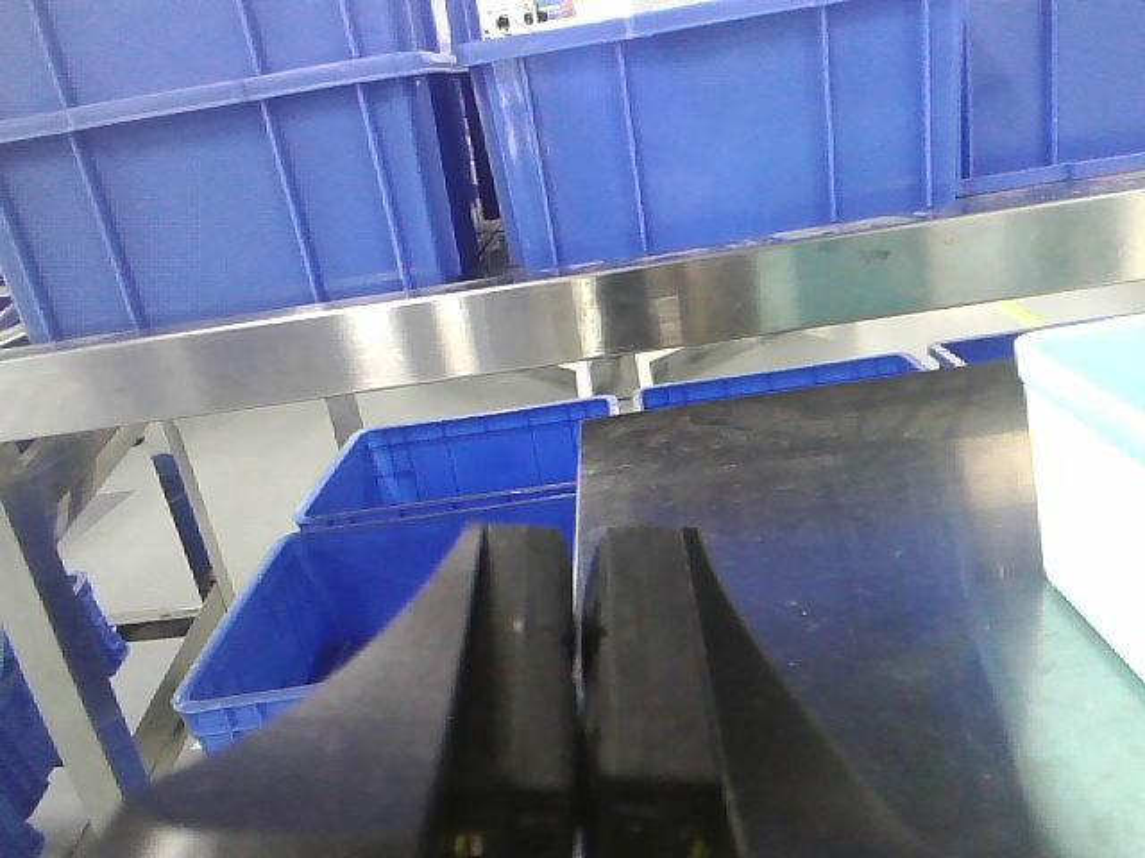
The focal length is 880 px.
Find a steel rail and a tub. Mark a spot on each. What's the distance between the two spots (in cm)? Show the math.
Steel rail: at (537, 324), depth: about 59.2 cm
Tub: at (1094, 465), depth: about 31.1 cm
Gap in the image plane: about 21.1 cm
Depth gap = 59.2 - 31.1 = 28.1 cm
Total distance = sqrt(gap in the image plane^2 + depth gap^2) = sqrt(21.1^2 + 28.1^2) = 35.1 cm
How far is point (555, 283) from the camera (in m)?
0.585
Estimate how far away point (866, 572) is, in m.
0.394
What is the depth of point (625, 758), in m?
0.075
